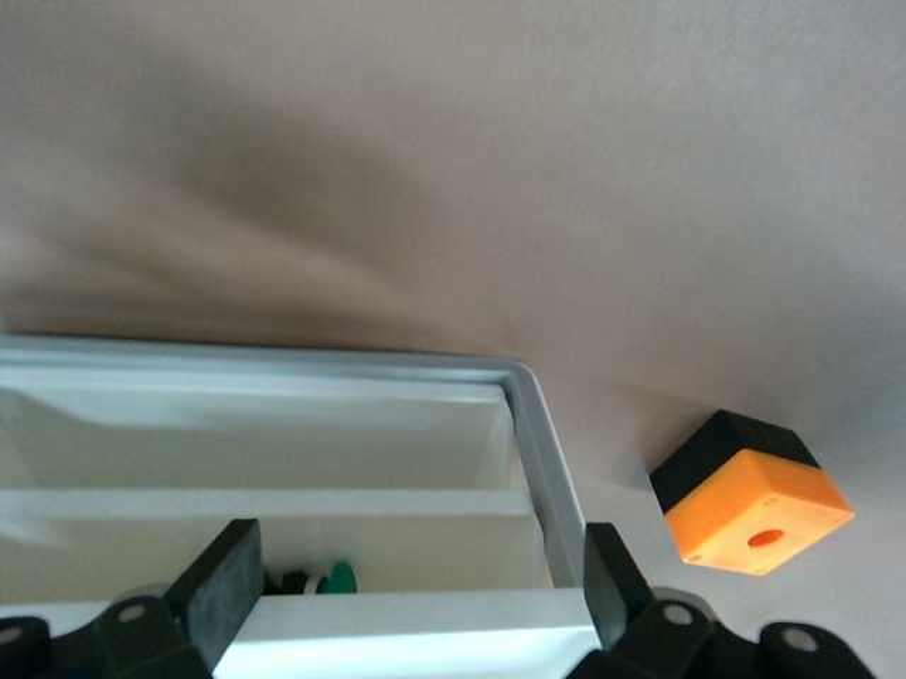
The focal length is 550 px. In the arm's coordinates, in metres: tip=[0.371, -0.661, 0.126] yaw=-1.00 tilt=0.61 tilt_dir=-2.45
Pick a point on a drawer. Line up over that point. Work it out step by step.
Drawer: at (425, 624)
Going straight down, the gripper lands at: (410, 296)
Gap right in the image ≈ -0.001 m
Gap up in the image ≈ -0.026 m
Image right, in the arm's axes = (cos(yaw), sin(yaw)) = (cos(-1.00), sin(-1.00)) = (0.540, -0.841)
Image up, in the arm's axes = (-sin(yaw), cos(yaw)) = (0.841, 0.540)
Move = gap right · image right + gap up · image up = -0.001 · (0.540, -0.841) + (-0.026) · (0.841, 0.540) = (-0.022, -0.013) m
Goal = tip + move = (0.371, -0.661) + (-0.022, -0.013) = (0.349, -0.674) m
Length of the move = √((-0.022)² + (-0.013)²) = 0.026 m
Lined up to begin with (within 0.02 m)? 0.026 ≥ 0.02, so no
